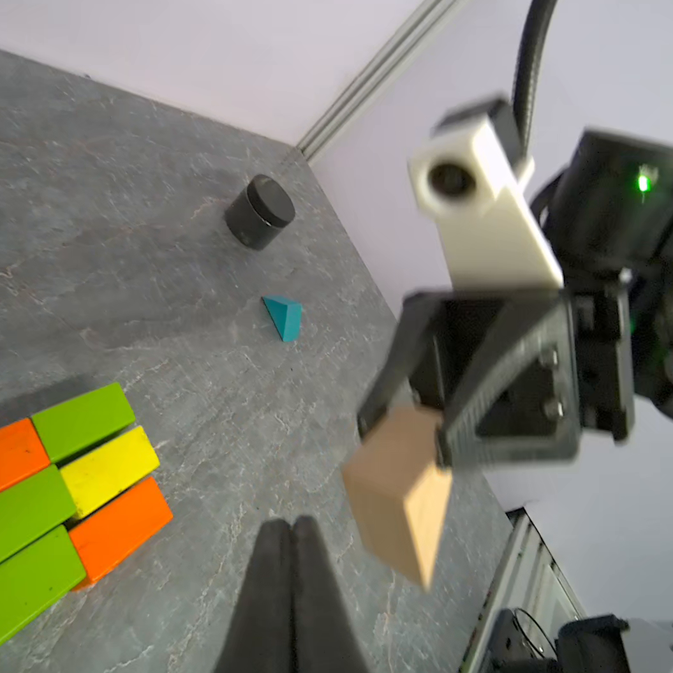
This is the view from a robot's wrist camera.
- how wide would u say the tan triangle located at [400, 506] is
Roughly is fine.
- 3 cm.
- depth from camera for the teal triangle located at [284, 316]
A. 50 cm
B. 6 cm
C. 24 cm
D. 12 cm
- A. 50 cm
